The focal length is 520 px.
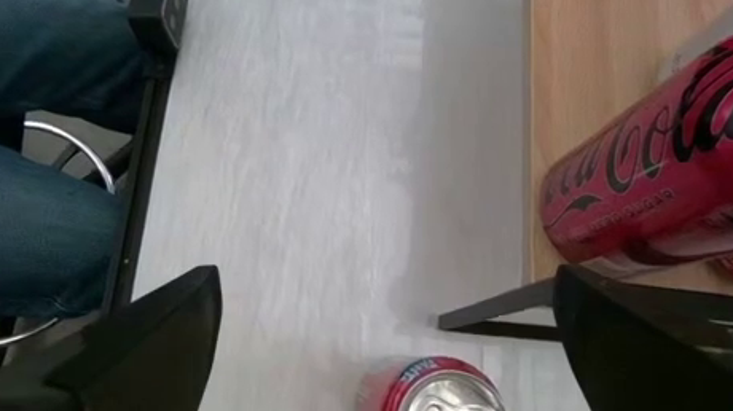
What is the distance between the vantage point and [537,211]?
246 mm

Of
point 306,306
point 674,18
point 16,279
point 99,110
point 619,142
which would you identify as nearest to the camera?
point 619,142

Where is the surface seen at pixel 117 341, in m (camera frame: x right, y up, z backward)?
(-0.034, -0.019, -0.069)

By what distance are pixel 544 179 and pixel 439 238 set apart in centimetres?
15.6

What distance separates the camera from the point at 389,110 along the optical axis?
0.425m

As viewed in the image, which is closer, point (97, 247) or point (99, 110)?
point (97, 247)

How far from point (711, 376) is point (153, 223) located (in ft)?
1.189

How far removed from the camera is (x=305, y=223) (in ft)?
1.266

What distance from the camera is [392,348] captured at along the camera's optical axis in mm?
368

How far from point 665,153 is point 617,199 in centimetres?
2.8

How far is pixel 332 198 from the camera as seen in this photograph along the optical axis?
1.296 feet

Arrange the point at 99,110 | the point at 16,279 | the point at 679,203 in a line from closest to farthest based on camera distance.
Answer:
the point at 679,203, the point at 16,279, the point at 99,110

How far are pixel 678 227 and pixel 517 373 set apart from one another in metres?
0.227

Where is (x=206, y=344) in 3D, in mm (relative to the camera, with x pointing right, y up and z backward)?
(-30, -26, -94)

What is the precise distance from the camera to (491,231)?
1.330 feet

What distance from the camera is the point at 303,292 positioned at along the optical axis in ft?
1.216

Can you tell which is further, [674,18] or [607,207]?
[674,18]

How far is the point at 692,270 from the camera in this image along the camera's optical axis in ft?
0.772

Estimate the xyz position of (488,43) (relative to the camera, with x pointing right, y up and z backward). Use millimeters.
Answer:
(107, 142, -458)

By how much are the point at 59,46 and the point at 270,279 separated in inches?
14.42

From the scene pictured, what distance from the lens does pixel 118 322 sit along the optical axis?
0.247 ft

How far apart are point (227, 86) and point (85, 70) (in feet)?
0.787
